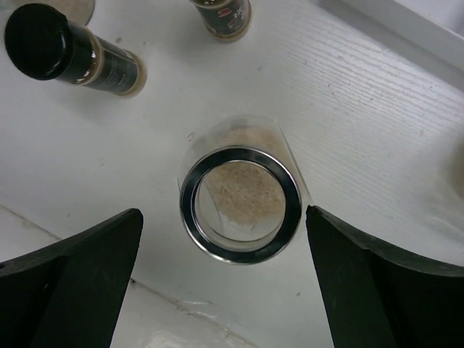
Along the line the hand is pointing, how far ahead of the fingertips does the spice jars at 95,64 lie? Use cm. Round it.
About 10 centimetres.
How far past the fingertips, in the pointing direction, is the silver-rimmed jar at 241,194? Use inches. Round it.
About 3 inches.
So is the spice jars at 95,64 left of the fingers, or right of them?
Left.
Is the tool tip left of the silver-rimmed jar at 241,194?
Yes.
